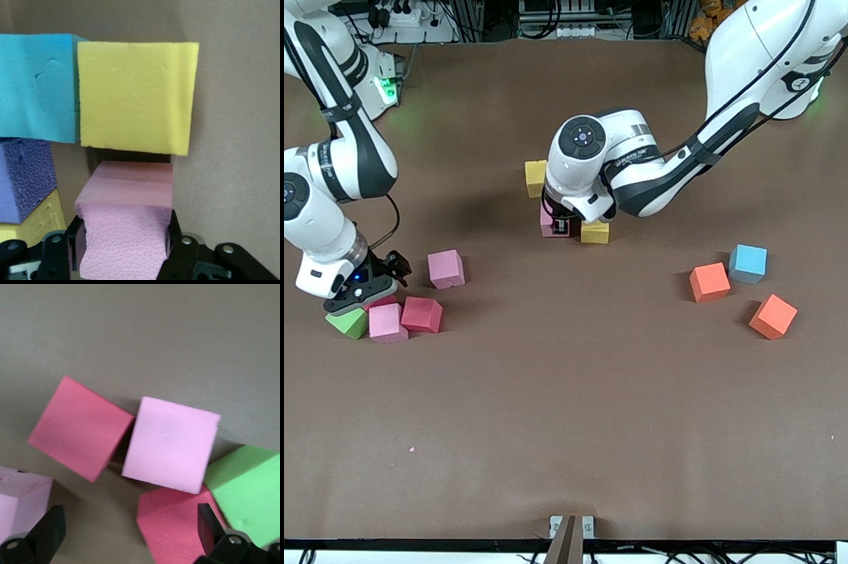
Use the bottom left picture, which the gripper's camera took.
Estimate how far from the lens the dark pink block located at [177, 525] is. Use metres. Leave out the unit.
0.167
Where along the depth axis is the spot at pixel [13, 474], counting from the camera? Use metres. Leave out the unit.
0.221
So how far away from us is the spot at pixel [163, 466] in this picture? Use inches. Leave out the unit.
6.6
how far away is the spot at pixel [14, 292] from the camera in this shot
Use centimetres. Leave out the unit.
22.9
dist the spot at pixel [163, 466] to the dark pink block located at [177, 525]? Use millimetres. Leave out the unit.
46
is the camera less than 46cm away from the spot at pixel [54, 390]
Yes
